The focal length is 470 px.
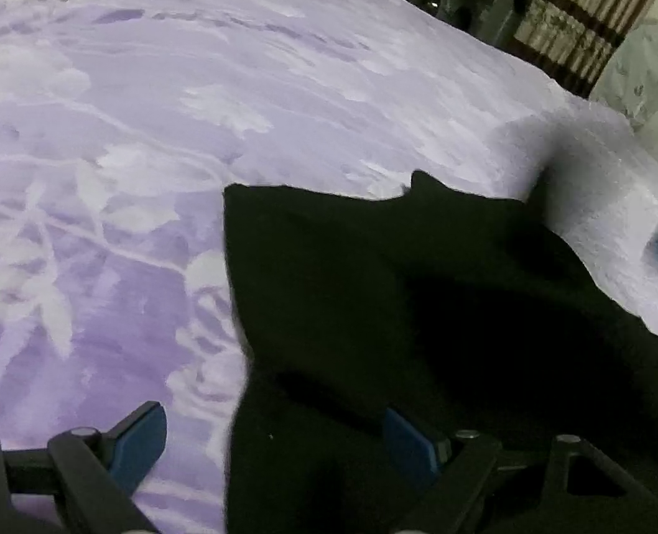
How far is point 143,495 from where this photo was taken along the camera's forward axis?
14.5 centimetres

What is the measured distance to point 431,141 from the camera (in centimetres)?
46.0

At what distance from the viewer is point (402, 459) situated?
122 millimetres

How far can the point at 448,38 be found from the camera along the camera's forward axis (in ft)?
3.29

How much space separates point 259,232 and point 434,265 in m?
0.12

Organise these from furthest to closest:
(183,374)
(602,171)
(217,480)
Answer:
(602,171) → (183,374) → (217,480)

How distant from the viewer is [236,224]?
0.26 m

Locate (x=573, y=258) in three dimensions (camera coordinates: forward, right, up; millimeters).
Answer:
(358, 209, 9)

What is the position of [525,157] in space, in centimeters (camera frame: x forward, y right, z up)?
(55.9, 25.8, 14.4)

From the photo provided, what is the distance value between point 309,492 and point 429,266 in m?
0.17

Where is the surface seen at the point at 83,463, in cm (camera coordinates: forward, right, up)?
(7.6, -4.7, -3.8)

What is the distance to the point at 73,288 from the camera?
0.19 meters

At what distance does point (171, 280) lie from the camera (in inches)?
8.67

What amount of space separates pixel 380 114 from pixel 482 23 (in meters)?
2.27

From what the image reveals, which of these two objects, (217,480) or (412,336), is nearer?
(217,480)

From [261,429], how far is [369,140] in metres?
0.30

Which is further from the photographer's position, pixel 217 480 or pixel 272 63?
pixel 272 63

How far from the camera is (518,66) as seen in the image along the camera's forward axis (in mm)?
1210

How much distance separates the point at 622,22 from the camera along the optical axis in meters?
1.65

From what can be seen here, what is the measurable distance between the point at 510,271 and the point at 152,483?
0.28 metres

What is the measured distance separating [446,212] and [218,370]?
22.9cm

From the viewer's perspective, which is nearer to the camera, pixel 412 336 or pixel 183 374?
pixel 183 374

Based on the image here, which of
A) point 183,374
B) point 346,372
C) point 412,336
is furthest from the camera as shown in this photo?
point 412,336
